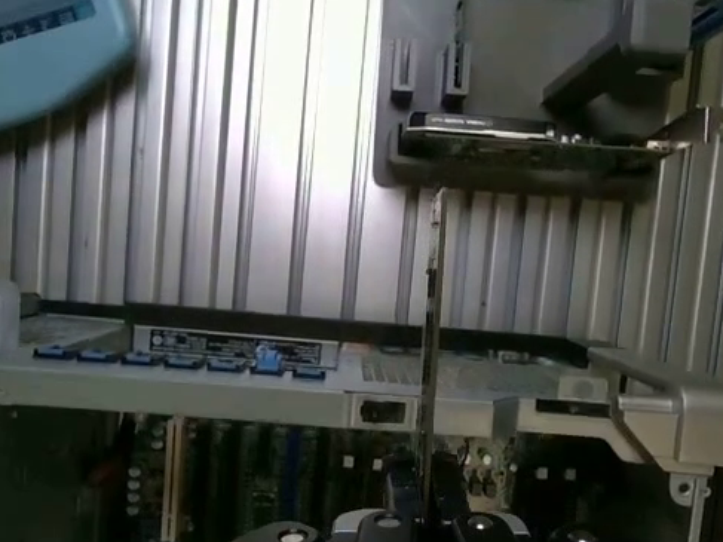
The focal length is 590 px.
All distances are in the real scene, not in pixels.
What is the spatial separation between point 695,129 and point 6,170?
437 mm

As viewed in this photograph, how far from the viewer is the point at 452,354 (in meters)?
0.396

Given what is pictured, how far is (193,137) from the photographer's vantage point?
1.373 ft

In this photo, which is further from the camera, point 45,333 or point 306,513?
point 306,513

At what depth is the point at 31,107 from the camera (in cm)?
37.8

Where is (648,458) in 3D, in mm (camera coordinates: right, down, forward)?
(139, 91, 274)

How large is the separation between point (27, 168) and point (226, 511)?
27.8 centimetres

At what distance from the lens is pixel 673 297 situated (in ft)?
1.405

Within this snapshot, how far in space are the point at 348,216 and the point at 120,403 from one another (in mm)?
217

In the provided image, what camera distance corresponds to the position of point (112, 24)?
37.8cm

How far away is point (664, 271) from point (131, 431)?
38.8cm

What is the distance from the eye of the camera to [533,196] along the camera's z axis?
1.400 ft

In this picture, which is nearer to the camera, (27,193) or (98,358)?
(98,358)

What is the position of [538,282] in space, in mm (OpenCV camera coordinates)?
(130, 9, 426)

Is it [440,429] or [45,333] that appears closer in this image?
[440,429]

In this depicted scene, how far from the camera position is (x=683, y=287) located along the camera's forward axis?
16.87 inches

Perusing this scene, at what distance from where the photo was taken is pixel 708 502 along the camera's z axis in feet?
0.866
